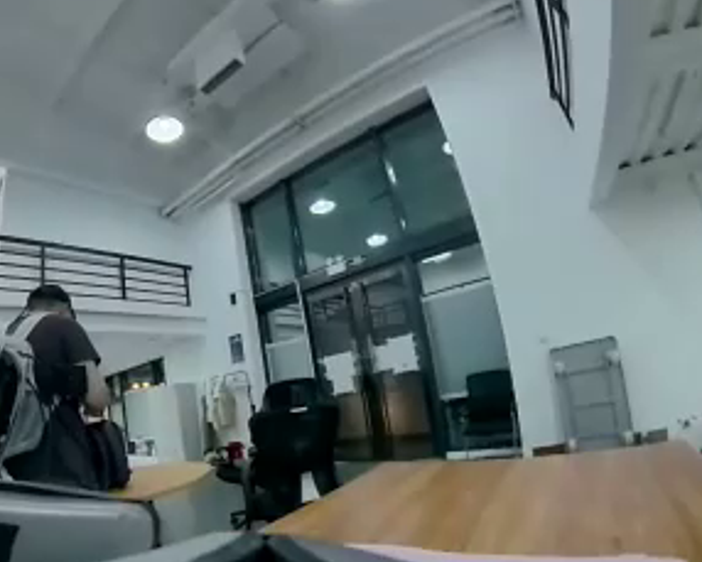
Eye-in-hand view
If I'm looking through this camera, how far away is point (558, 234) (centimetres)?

I'd estimate 377 cm.

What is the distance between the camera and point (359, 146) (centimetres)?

550 cm or so.

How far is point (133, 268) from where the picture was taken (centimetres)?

It's about 532 cm away.

